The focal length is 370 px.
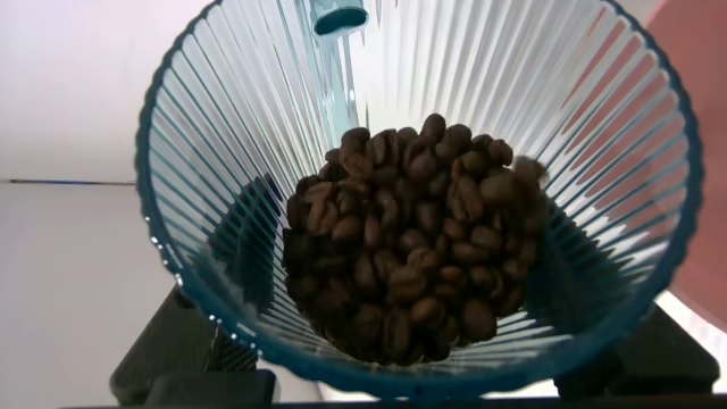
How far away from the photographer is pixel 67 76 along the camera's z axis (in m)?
0.326

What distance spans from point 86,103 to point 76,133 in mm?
45

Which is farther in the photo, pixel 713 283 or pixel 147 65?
pixel 147 65

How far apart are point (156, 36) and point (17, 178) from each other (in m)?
0.248

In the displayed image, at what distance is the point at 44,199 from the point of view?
412mm

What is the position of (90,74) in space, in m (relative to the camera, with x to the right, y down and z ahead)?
(-0.242, -0.117, 0.330)

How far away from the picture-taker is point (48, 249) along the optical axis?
38.5cm

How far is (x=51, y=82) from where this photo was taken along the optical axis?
1.069 ft

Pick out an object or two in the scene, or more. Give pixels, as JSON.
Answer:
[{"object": "dark brown bean-like solid", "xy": [409, 261]}]

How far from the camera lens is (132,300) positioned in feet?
1.276

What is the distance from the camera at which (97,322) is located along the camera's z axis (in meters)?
0.366

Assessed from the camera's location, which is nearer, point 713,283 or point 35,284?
point 713,283

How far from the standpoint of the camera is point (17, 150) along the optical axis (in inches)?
14.74

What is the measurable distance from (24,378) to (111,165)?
0.742 feet

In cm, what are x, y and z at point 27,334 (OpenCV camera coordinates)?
(-30.8, 12.3, 34.0)

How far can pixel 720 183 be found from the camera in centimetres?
15.5

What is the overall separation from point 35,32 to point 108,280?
0.242 m

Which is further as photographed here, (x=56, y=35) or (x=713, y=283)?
(x=56, y=35)
